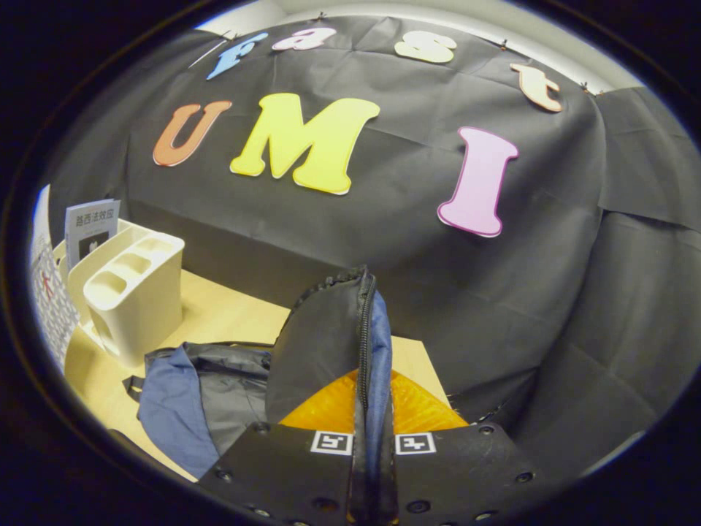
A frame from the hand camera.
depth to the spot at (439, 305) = 574 mm
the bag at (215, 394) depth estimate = 260 mm
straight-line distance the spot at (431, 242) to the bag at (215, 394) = 548 mm
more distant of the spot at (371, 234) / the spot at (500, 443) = The spot at (371, 234)
